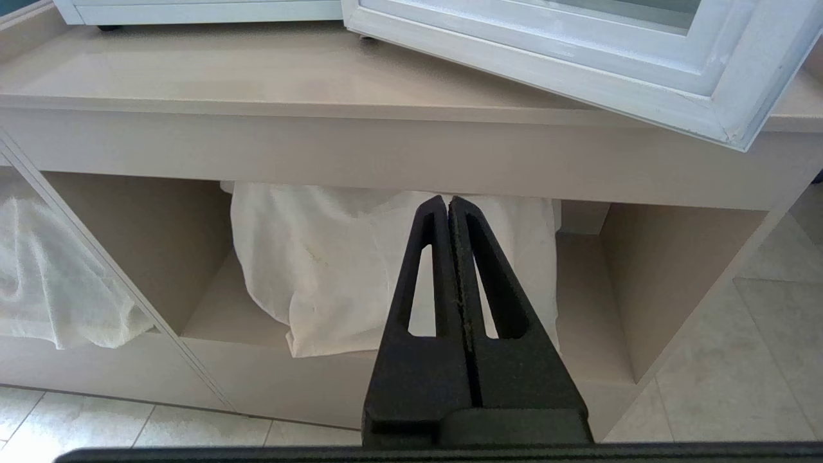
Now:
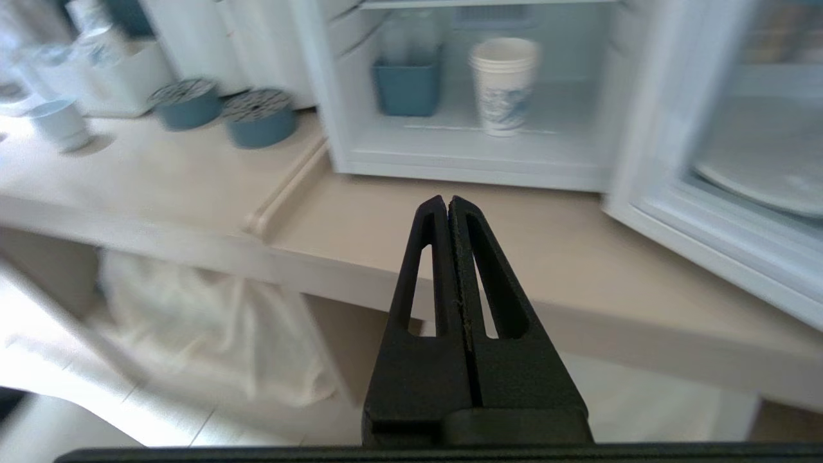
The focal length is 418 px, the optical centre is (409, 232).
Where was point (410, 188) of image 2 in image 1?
[156, 37]
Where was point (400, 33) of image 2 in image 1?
out of view
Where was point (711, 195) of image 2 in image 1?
out of view
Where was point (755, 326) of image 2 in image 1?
[462, 95]
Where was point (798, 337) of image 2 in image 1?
[496, 98]
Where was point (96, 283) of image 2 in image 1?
out of view
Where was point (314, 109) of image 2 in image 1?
out of view
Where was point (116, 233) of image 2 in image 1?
out of view
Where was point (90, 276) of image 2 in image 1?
out of view
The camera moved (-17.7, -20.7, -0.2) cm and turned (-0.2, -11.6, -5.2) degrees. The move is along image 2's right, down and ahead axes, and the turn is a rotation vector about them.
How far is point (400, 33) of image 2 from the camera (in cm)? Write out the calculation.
In image 1: out of view, so can't triangulate
Depth by eye ≈ 55.7 cm
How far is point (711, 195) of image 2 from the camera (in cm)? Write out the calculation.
In image 1: out of view, so can't triangulate
Depth by eye ≈ 39.0 cm
